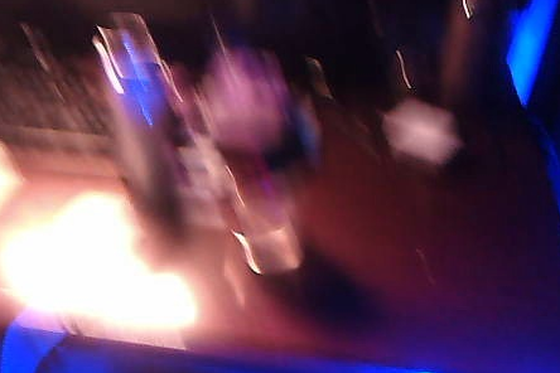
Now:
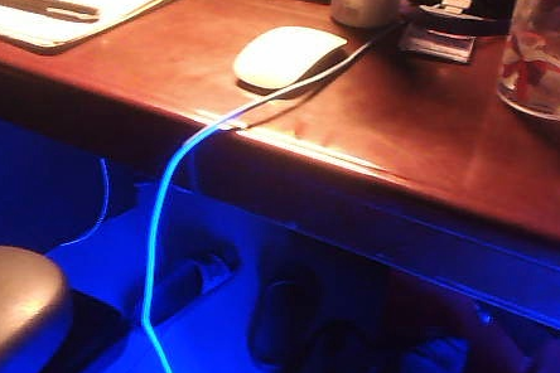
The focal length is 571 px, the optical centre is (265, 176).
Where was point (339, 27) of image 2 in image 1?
[124, 184]
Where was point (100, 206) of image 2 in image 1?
out of view
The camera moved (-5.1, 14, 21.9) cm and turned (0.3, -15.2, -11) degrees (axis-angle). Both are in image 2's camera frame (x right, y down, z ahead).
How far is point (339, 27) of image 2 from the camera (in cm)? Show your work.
Match in image 1: (124, 184)
Lens distortion: small
Corrected for the turn = (124, 184) rotated by (-0.3, 15.2, 11) degrees = (278, 175)
Disparity in y = 175 - 27 = 148 px
Pixels from centre = 175 - 176 = -1 px
Depth = (focal length * move down - pixels from centre * move ahead) / disparity = (571 * 14 - (-1) * 21.9) / 148 = (7994 - (-21.9)) / 148 = 8015.9 / 148 = 54.2 cm
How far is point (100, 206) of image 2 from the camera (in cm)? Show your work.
Match in image 1: out of view, so can't triangulate
Estimated depth ~ 149.7 cm
